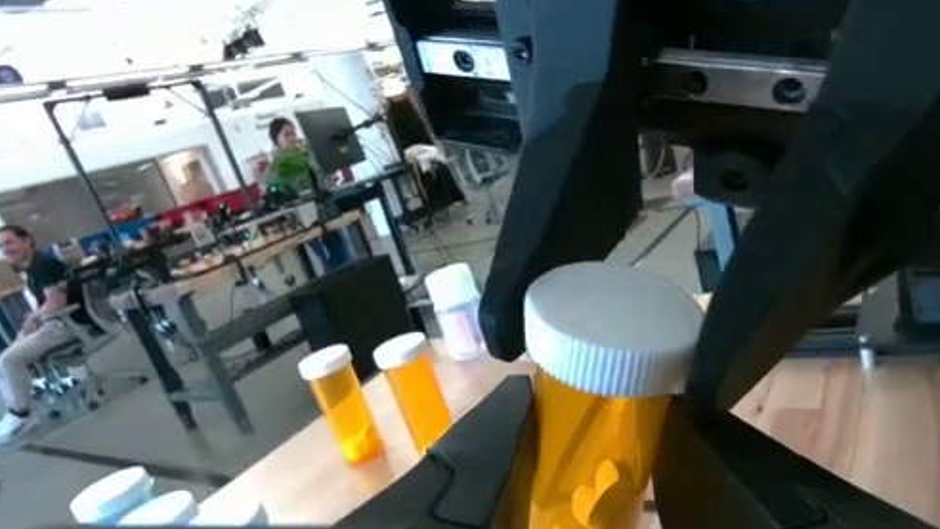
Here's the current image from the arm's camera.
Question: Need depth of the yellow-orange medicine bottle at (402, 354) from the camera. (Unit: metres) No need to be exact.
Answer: 0.30 metres

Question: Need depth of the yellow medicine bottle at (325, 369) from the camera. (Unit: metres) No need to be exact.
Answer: 0.32 metres

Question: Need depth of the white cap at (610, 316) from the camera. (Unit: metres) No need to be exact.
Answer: 0.09 metres

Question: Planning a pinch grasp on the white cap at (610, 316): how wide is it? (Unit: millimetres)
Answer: 24 millimetres

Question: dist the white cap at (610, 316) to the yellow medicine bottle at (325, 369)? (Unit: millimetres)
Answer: 267 millimetres

